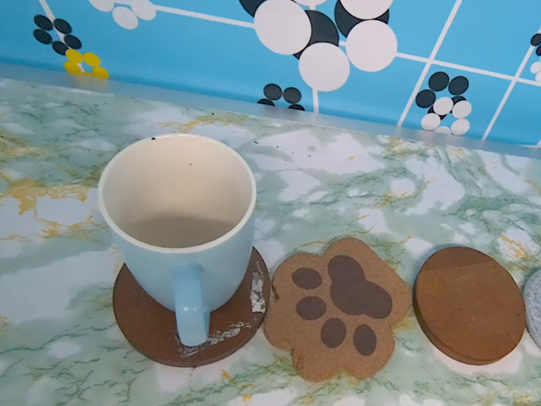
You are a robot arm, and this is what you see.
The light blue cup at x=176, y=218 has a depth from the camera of 337 mm.
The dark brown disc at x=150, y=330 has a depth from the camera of 344 mm.
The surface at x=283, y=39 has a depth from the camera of 478 mm.
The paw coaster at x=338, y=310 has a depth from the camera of 356 mm.
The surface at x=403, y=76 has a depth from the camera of 488 mm.
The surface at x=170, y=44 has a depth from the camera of 501 mm.
